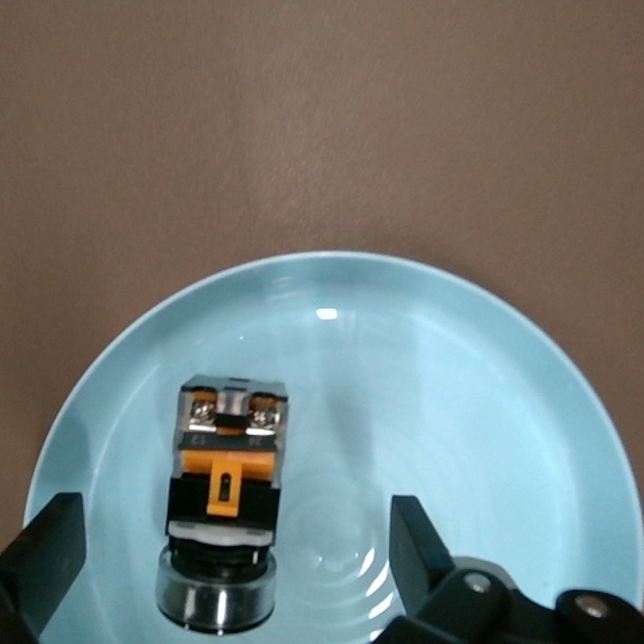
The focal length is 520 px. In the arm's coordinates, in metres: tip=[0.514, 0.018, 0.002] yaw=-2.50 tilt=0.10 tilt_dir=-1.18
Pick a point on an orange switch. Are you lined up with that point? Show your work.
Orange switch: at (226, 497)
Where the gripper would land: (237, 524)
Error right in the picture ≈ -0.002 m
Error up in the picture ≈ 0.018 m
Picture right, in the arm's axes = (cos(yaw), sin(yaw)) = (cos(-2.50), sin(-2.50)) = (-0.801, -0.598)
Picture up, in the arm's axes = (-sin(yaw), cos(yaw)) = (0.598, -0.801)
Move = error right · picture right + error up · picture up = -0.002 · (-0.801, -0.598) + 0.018 · (0.598, -0.801) = (0.012, -0.013) m
Goal = tip + move = (0.514, 0.018) + (0.012, -0.013) = (0.526, 0.005) m
Length of the move = √(0.012² + (-0.013)²) = 0.018 m
Lined up (within 0.02 m)? 0.018 < 0.02, so yes
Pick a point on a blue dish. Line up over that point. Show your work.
Blue dish: at (482, 403)
Where the gripper would land: (237, 524)
Error right in the picture ≈ 0.080 m
Error up in the picture ≈ 0.037 m
Picture right, in the arm's axes = (cos(yaw), sin(yaw)) = (cos(-2.50), sin(-2.50)) = (-0.801, -0.598)
Picture up, in the arm's axes = (-sin(yaw), cos(yaw)) = (0.598, -0.801)
Move = error right · picture right + error up · picture up = 0.080 · (-0.801, -0.598) + 0.037 · (0.598, -0.801) = (-0.042, -0.077) m
Goal = tip + move = (0.514, 0.018) + (-0.042, -0.077) = (0.472, -0.059) m
Length of the move = √((-0.042)² + (-0.077)²) = 0.088 m
Lined up before the move (within 0.02 m)? 0.088 ≥ 0.02, so no
